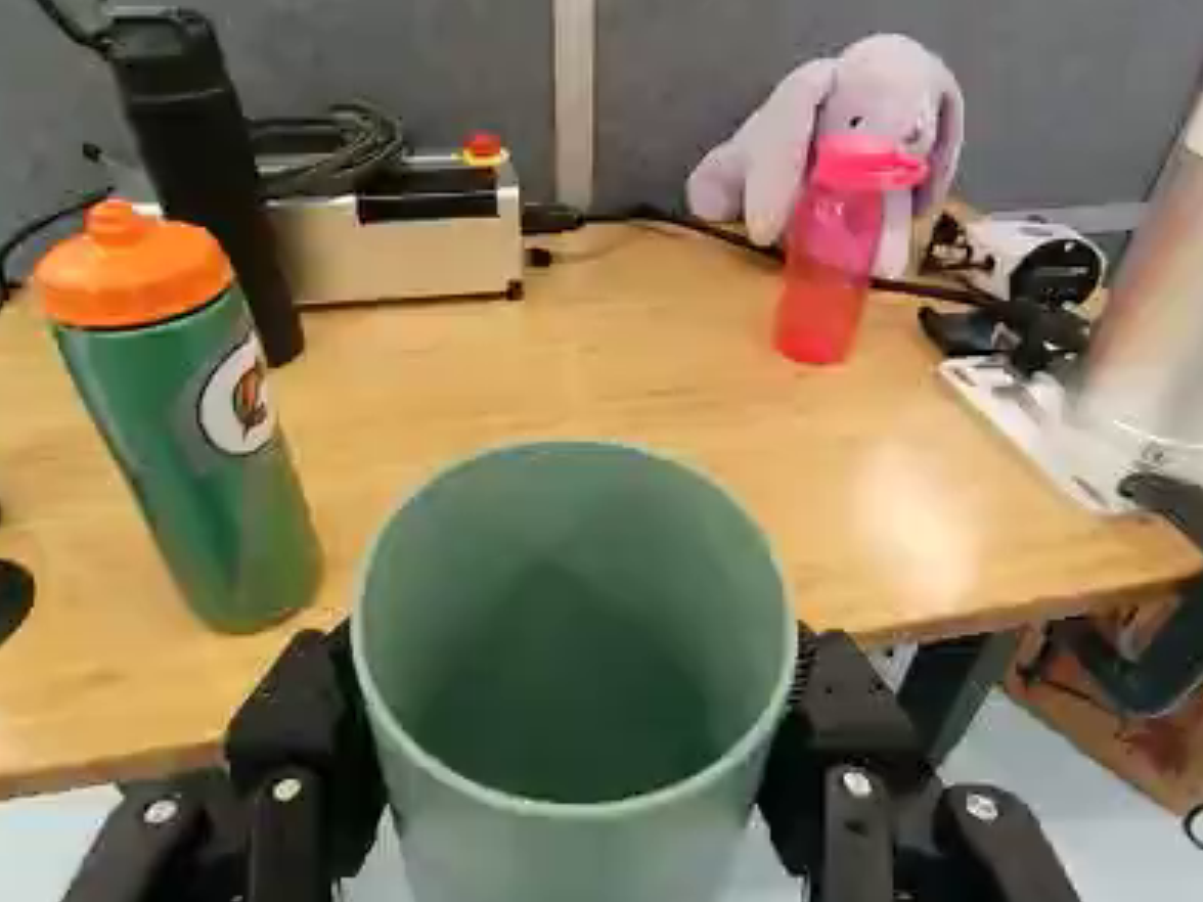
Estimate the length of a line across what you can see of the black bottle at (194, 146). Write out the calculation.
Real size ≈ 7.7 cm
Edge pixels: (148, 174), (243, 118)
Size in the image = √((243 - 148)² + (174 - 118)²) = 110 px
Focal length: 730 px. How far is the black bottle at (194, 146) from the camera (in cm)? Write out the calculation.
Depth = focal length · real size / size in the image = 730 · 7.7 / 110 = 51.1 cm
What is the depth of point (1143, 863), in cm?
97.5
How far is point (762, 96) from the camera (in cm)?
86.2
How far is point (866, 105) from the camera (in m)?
0.639
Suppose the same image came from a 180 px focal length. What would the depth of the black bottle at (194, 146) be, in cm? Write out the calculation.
Depth = focal length · real size / size in the image = 180 · 7.7 / 110 = 12.6 cm
